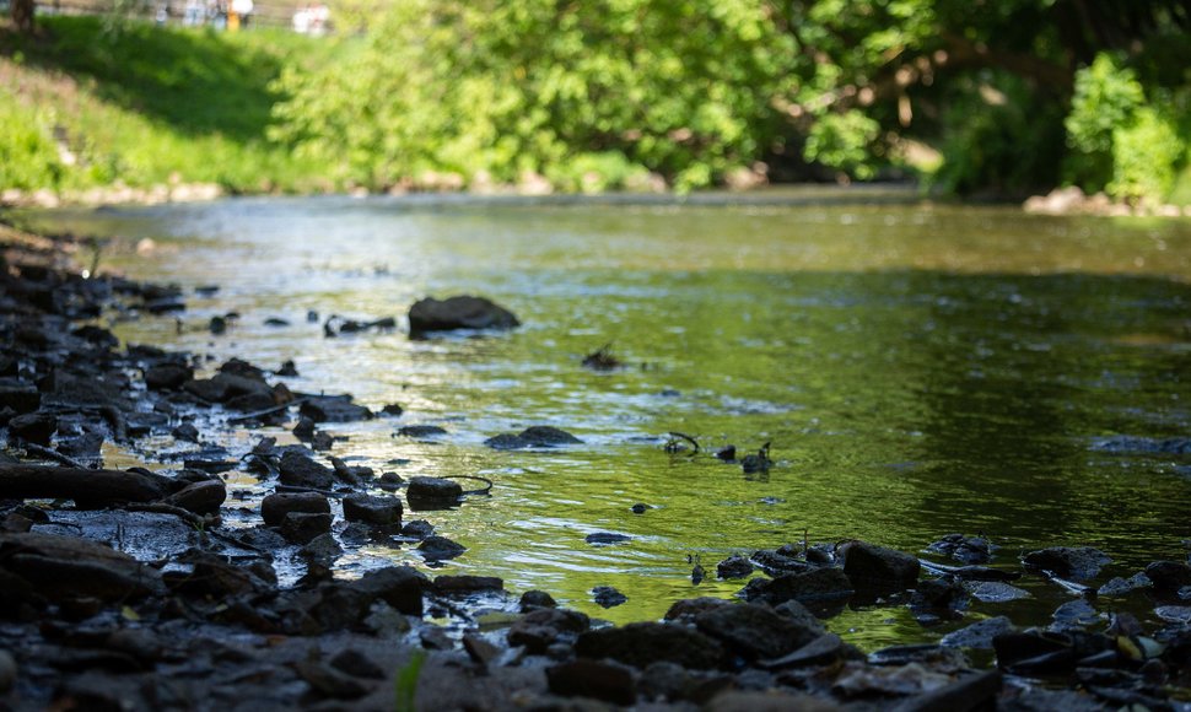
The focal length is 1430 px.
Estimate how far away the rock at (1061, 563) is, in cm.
517.6
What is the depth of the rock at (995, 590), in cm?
487.1
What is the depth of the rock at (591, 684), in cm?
357.2
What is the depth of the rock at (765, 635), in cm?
403.5
